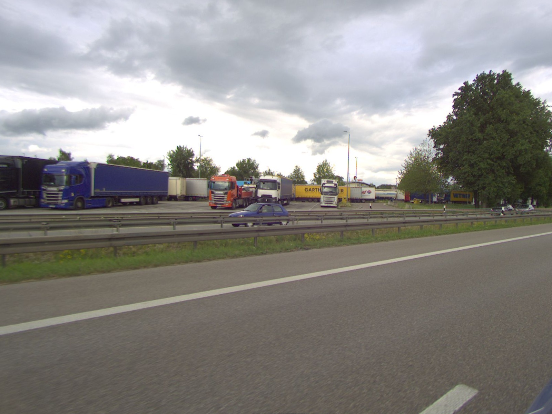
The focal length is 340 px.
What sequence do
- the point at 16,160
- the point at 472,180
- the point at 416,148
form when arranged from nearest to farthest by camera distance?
the point at 16,160 → the point at 472,180 → the point at 416,148

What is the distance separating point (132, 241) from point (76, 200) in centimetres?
2477

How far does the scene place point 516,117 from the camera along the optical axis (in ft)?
170

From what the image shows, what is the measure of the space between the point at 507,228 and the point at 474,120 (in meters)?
43.6

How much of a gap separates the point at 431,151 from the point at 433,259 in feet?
197

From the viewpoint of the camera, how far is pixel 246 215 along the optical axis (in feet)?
51.4

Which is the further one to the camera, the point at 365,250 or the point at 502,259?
the point at 365,250

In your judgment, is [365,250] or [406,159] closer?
[365,250]

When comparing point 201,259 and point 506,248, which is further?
point 506,248

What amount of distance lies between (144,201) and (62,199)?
11.2 metres

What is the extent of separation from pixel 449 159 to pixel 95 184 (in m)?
62.6

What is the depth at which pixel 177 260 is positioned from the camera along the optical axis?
8319 mm

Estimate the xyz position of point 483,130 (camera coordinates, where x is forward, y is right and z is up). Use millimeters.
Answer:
(61590, 38631, 13676)

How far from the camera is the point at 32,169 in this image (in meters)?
29.1

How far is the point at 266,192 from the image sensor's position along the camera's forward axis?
40849 mm

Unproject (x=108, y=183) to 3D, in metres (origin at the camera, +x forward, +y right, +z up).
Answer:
(32.61, -15.46, 2.09)

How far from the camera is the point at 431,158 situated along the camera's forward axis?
6273 cm

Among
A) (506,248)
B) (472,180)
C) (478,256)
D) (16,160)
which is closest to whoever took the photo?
(478,256)

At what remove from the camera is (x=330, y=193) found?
160 feet

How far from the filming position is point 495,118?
5552cm

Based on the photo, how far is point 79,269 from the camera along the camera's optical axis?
7.16 meters

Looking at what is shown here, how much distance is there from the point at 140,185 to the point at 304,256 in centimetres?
3252

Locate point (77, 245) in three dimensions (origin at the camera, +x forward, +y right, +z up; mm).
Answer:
(7502, -4210, -789)
